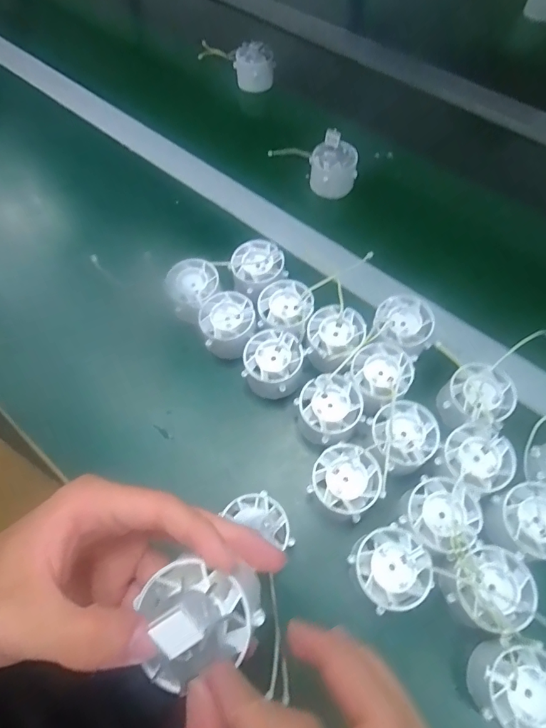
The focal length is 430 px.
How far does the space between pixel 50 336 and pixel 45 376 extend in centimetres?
8.0

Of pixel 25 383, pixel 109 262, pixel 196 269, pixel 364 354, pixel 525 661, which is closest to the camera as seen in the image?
pixel 525 661

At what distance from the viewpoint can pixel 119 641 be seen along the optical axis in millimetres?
162

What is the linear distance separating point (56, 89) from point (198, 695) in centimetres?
72.6

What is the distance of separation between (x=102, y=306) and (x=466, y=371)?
26.22 inches

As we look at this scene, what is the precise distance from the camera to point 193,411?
840 millimetres

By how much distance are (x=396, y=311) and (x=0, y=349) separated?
29.14 inches

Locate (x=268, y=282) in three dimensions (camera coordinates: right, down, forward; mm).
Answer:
(-4, -74, 392)

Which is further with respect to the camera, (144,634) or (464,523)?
(464,523)

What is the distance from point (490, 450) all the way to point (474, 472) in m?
0.021

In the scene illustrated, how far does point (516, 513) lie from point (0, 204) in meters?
0.765

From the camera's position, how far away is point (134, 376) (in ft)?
2.815

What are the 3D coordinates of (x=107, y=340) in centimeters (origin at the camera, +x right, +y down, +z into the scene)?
(-32.0, -4.5, 83.5)

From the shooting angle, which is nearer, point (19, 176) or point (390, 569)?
point (390, 569)

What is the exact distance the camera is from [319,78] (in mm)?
593

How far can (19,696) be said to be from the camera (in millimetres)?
256

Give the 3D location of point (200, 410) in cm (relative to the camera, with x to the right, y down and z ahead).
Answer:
(-14.1, 9.0, 83.7)

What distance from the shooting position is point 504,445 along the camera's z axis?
31.9 centimetres

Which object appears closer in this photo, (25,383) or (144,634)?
(144,634)

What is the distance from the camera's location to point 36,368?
827 millimetres

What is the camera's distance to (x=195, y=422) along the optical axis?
2.770ft

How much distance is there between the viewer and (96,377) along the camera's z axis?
0.857m

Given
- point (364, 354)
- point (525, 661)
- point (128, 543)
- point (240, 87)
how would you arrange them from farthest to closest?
1. point (240, 87)
2. point (364, 354)
3. point (525, 661)
4. point (128, 543)
